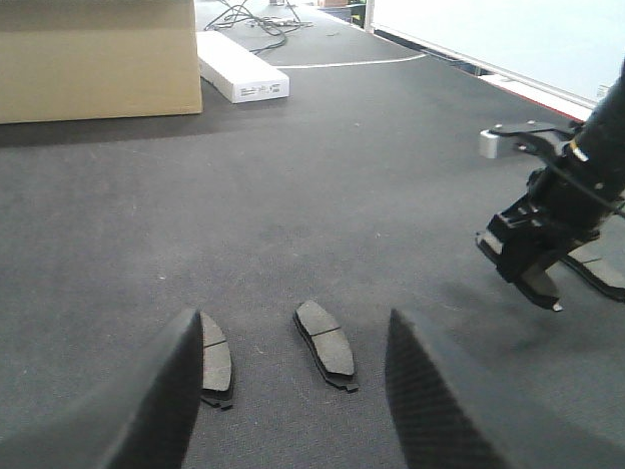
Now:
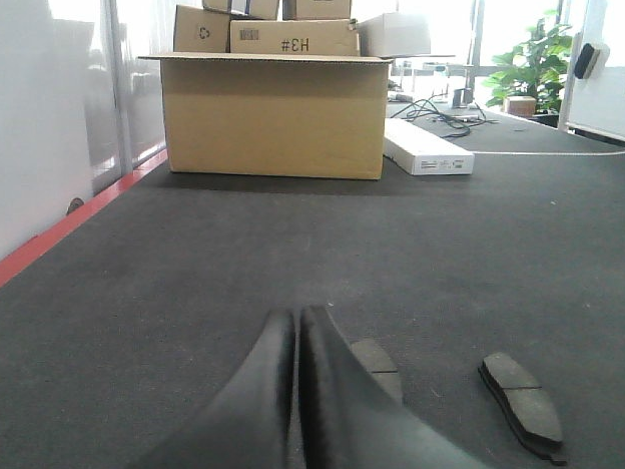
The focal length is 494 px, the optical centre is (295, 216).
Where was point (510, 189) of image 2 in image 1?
[322, 112]
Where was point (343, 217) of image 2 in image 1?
[167, 168]
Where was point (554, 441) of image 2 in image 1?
[348, 375]
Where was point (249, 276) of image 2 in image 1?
[74, 258]
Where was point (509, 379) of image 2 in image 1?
[316, 325]
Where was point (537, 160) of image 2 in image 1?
[346, 73]
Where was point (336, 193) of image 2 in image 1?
[157, 136]
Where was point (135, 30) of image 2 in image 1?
out of view
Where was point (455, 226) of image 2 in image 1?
[274, 164]
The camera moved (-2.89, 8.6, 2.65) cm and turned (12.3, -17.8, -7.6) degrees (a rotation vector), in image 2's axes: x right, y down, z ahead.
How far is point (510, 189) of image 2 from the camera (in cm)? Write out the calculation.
Same point in image 1: (322, 112)
Lens distortion: small
With the camera's turn undone = (322, 112) rotated by (-12.3, 17.8, 7.6) degrees = (489, 232)
Parallax in y = 232 − 189 = 43 px
Pixels from centre = 232 − 216 = 16 px
Depth = (focal length × move down − pixels from centre × move ahead) ÷ parallax = (494 × 8.6 − 16 × 2.65) ÷ 43 = (4248.4 − 42.4) ÷ 43 = 4206 ÷ 43 = 97.8 cm
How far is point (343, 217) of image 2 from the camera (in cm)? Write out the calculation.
Same point in image 1: (167, 168)
Lens distortion: small
With the camera's turn undone = (167, 168) rotated by (-12.3, 17.8, 7.6) degrees = (324, 269)
Parallax in y = 269 − 217 = 52 px
Pixels from centre = 269 − 216 = 53 px
Depth = (focal length × move down − pixels from centre × move ahead) ÷ parallax = (494 × 8.6 − 53 × 2.65) ÷ 52 = (4248.4 − 140.45) ÷ 52 = 4107.95 ÷ 52 = 79.0 cm
